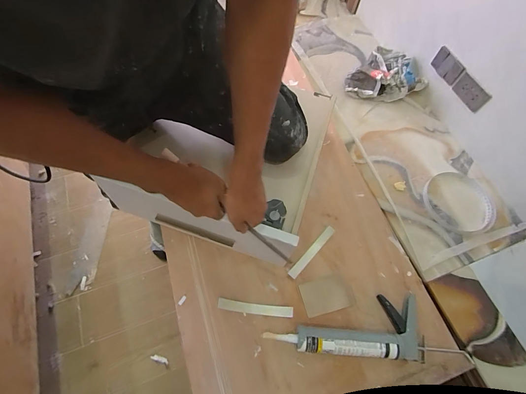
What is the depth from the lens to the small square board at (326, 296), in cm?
69.0
